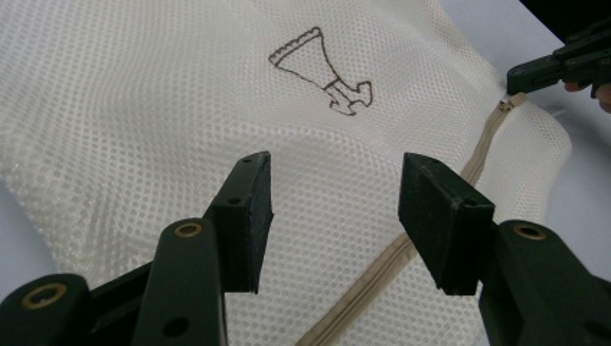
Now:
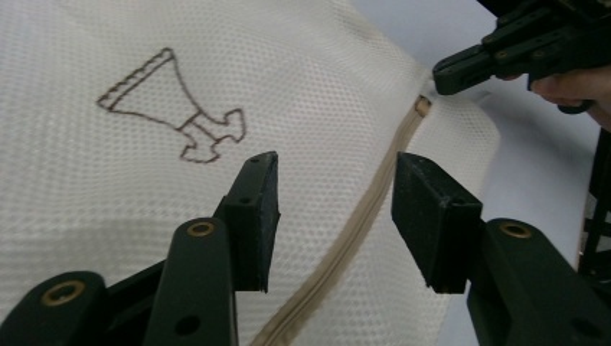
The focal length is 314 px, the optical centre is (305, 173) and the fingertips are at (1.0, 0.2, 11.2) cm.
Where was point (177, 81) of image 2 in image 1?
[322, 53]
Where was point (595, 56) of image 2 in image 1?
out of view
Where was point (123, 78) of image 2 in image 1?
[283, 44]
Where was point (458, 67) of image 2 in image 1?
[530, 70]
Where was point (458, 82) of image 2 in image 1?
[530, 83]
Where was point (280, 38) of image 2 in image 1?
[396, 32]
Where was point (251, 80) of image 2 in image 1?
[380, 60]
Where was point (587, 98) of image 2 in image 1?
out of view
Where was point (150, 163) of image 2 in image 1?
[306, 108]
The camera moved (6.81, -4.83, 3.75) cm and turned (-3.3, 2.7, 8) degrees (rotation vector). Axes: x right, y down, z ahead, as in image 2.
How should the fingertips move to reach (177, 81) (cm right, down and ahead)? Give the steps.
In image 1: (322, 53)
Lens distortion: small
With the camera's turn undone = (322, 53) rotated by (3.3, -2.7, -8) degrees = (289, 32)
Disparity in x = 289 − 177 = 112 px
Pixels from centre = 289 − 305 = -16 px
Depth = (focal length × move right − pixels from centre × move ahead) / disparity = (314 × 6.81 − (-16) × 3.75) / 112 = (2138.34 − (-60)) / 112 = 2198.34 / 112 = 19.6 cm
Right of the camera = (x − centre x) × depth / focal length = (177 − 305) × 19.6 / 314 = -8.0 cm
Down from the camera = (y − centre y) × depth / focal length = (81 − 173) × 19.6 / 314 = -5.7 cm
From the fingertips = (right, down, depth) − fingertips = (-8.0, -5.7, 19.6) − (1.0, 0.2, 11.2) = (-9.0, -5.9, 8.4) cm
Between the fingers? no
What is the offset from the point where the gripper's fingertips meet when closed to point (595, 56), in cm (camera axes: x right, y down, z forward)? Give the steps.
In image 1: out of view, so can't triangulate
Depth ≈ 21.5 cm
Right of the camera = (x − centre x) × depth / focal length = (595 − 305) × 21.5 / 314 = 19.9 cm
Down from the camera = (y − centre y) × depth / focal length = (56 − 173) × 21.5 / 314 = -8.0 cm
From the fingertips = (right, down, depth) − fingertips = (19.9, -8.0, 21.5) − (1.0, 0.2, 11.2) = (18.9, -8.2, 10.3) cm
Between the fingers? no
